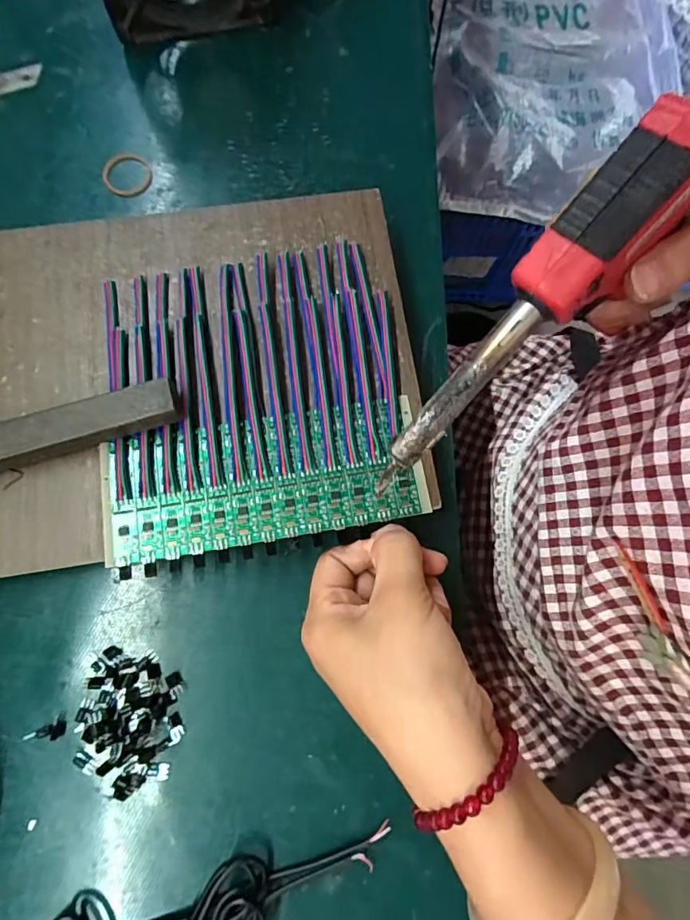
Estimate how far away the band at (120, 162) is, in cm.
33.0
